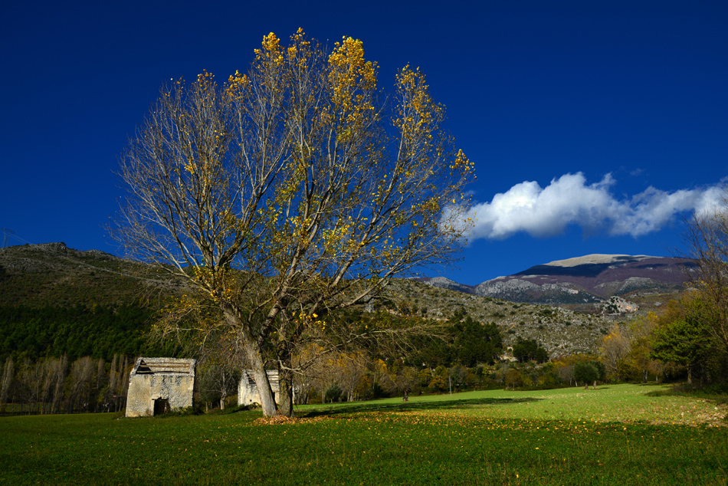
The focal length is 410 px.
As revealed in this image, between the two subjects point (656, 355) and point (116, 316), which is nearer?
point (656, 355)

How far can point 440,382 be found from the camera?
2228 inches

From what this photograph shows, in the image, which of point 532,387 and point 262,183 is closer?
point 262,183

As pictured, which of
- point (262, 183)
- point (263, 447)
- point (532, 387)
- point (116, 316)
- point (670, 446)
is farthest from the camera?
point (116, 316)

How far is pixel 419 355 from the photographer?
17.2 meters

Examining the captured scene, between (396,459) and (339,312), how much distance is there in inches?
449

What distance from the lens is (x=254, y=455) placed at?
8.36 meters

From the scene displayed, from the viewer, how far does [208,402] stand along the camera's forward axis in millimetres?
40625

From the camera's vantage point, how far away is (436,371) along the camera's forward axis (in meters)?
61.2

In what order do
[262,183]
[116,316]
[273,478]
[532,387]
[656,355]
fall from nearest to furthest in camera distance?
1. [273,478]
2. [262,183]
3. [656,355]
4. [532,387]
5. [116,316]

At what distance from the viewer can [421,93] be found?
18562 millimetres

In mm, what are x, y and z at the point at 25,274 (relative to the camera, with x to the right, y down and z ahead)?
(-57631, 5417, 70000)

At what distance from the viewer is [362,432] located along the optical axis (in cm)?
1168

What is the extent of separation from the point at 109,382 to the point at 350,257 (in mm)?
55292

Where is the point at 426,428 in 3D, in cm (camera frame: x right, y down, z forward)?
(190, 563, 1250)

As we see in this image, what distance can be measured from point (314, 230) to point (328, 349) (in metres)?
4.88

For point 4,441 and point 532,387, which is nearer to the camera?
point 4,441

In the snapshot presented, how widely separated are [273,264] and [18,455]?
970cm

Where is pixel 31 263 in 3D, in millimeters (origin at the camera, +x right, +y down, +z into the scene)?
(-59351, 3620, 73250)

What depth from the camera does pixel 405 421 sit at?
15.0 meters

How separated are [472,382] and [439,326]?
1918 inches

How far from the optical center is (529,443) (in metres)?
8.92

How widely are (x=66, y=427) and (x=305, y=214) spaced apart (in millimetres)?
14622
